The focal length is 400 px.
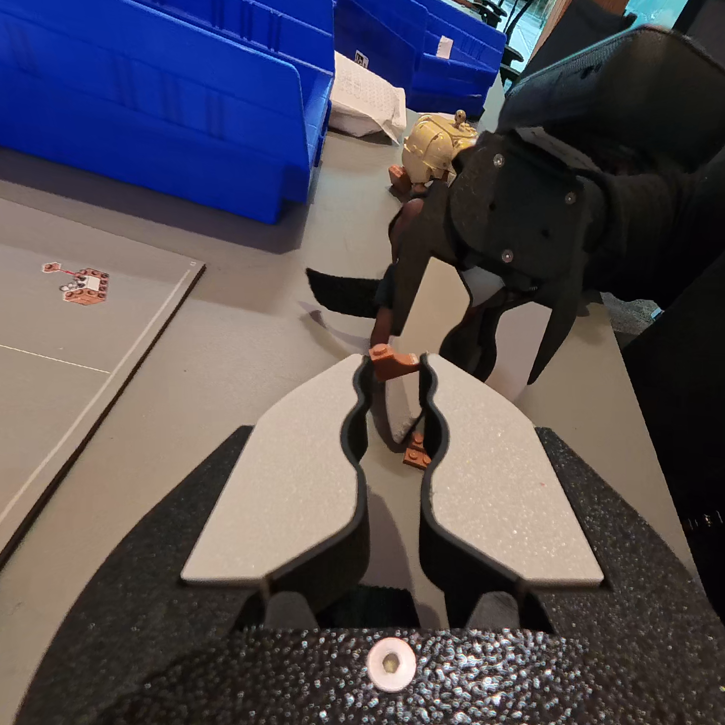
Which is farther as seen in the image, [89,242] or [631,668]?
[89,242]

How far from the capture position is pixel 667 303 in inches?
13.96

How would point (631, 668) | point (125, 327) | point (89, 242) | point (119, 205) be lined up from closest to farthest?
point (631, 668)
point (125, 327)
point (89, 242)
point (119, 205)

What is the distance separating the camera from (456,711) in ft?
0.14

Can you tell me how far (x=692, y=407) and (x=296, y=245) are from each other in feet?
0.98

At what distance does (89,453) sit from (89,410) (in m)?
0.02

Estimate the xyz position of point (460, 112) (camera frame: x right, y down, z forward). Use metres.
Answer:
(0.090, -0.218, 0.363)

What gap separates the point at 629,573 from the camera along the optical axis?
5.7 cm

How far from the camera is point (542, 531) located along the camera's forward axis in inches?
2.56

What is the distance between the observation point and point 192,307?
0.24 meters

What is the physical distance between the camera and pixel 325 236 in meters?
0.32

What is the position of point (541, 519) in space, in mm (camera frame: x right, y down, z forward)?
(33, 28, 67)

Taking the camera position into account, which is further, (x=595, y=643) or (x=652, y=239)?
(x=652, y=239)

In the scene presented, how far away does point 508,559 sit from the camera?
6.1cm

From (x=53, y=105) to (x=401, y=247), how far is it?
0.22m

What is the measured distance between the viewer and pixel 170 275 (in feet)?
0.80

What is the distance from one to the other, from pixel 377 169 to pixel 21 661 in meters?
0.43
